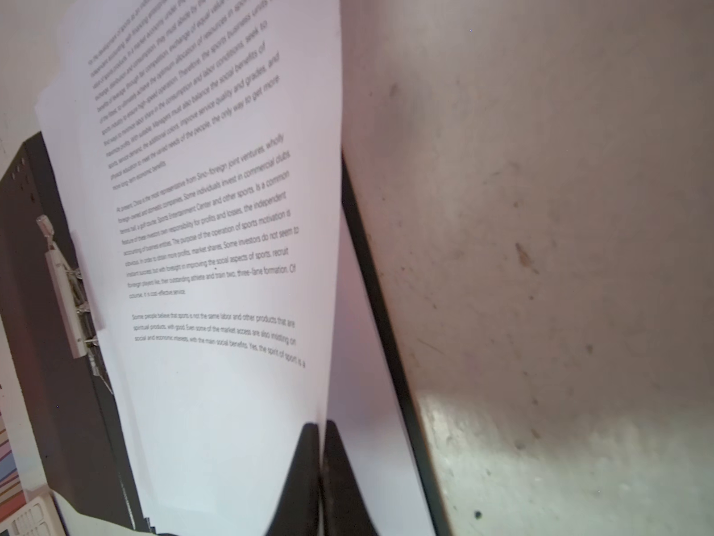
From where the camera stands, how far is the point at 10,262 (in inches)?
10.44

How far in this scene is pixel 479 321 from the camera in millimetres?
100

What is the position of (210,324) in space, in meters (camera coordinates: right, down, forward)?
(-0.073, 0.026, 0.140)

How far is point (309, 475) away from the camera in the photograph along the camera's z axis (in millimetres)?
69

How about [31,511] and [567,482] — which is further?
[31,511]

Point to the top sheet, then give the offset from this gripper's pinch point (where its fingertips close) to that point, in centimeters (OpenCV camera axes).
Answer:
(218, 232), offset (-4.9, -6.5, 3.6)

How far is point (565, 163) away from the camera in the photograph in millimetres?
86

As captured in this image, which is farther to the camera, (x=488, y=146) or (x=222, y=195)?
(x=222, y=195)

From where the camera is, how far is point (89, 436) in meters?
0.238

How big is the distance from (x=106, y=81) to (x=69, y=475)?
1.208ft

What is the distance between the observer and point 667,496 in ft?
0.291

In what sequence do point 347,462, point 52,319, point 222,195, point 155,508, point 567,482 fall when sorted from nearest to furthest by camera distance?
point 347,462 → point 567,482 → point 222,195 → point 155,508 → point 52,319

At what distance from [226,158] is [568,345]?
0.437 feet

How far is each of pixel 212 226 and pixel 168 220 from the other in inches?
1.35

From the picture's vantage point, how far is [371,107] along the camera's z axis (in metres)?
0.101

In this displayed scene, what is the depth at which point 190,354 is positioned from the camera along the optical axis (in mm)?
150

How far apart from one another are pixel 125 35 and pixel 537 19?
183 mm

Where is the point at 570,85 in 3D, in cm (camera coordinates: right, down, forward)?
(5.3, -4.3, 8.3)
